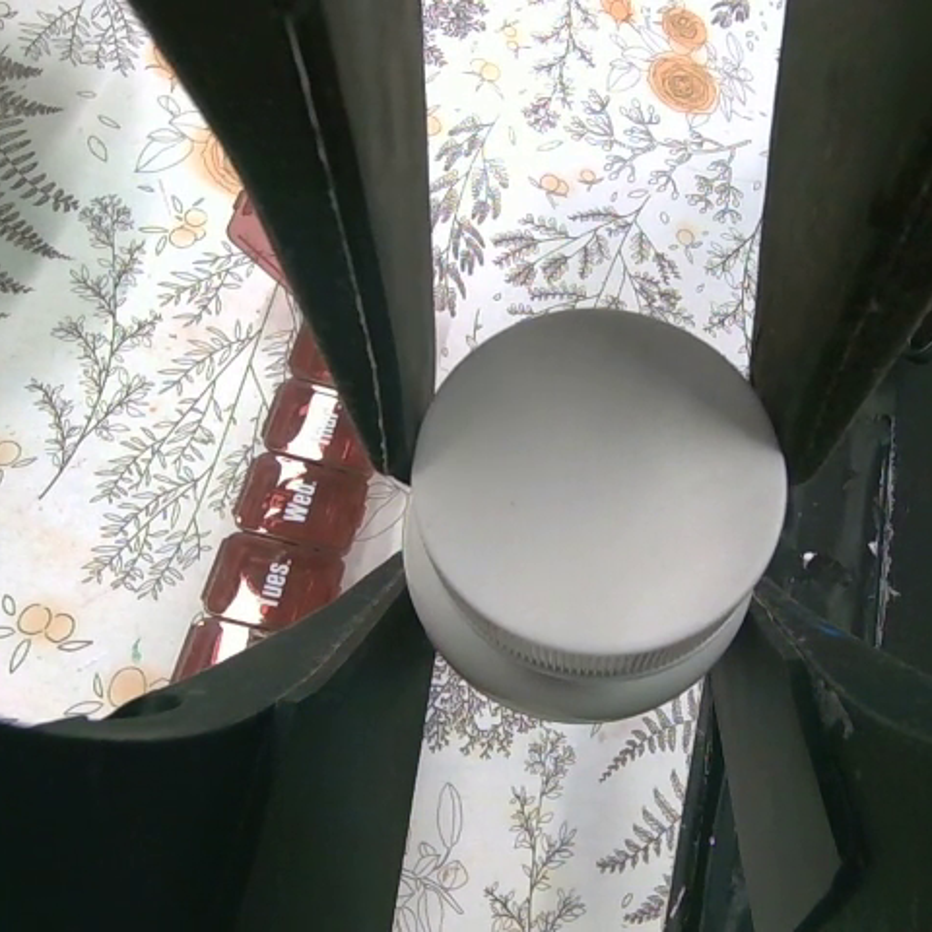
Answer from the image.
Query: please estimate depth for the bottle @ <597, 494>
Answer in m.
Result: Roughly 0.080 m.
Query: How much jaw opening does the bottle @ <597, 494> require, in m?
Result: My estimate is 0.039 m.
Query: What is the true length of the bottle @ <597, 494>, not its size in pixels, in m?
Result: About 0.055 m, I think.
